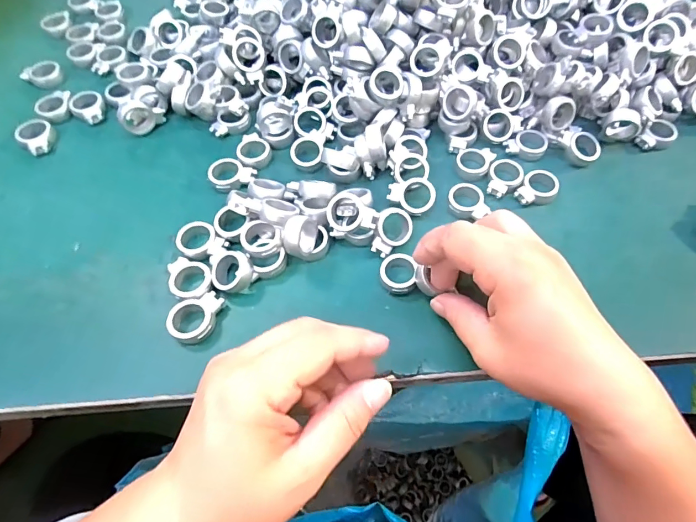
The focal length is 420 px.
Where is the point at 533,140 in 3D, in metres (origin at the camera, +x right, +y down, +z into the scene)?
(0.148, -0.096, 0.319)

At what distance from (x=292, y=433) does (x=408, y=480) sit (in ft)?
2.27

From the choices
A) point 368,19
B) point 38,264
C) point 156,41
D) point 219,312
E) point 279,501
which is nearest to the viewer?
point 279,501

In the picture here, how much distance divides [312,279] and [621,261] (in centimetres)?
21.2

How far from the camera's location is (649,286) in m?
0.26

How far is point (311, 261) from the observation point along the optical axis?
0.29 metres

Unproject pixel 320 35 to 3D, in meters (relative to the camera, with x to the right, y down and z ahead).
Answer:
(-0.021, -0.189, 0.357)

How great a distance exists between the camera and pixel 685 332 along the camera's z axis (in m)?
0.24

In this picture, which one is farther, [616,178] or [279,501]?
[616,178]

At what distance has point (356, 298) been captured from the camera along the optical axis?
27.1cm

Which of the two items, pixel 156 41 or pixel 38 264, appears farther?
pixel 156 41

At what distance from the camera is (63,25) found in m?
0.44

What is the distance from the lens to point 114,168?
0.35m

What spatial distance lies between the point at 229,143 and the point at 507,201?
22.7 cm

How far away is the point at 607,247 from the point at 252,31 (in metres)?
0.33

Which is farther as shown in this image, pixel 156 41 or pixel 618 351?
pixel 156 41

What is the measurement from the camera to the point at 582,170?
31.0cm

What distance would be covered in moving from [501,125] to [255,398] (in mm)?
283

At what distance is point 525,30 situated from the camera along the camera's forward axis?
0.33 metres

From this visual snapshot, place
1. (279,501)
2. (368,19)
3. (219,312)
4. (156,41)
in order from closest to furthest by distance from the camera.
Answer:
(279,501) < (219,312) < (368,19) < (156,41)

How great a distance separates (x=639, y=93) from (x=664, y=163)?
0.06m

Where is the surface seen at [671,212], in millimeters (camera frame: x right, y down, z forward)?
(238, -36, 285)

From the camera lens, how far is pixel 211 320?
26.7 cm
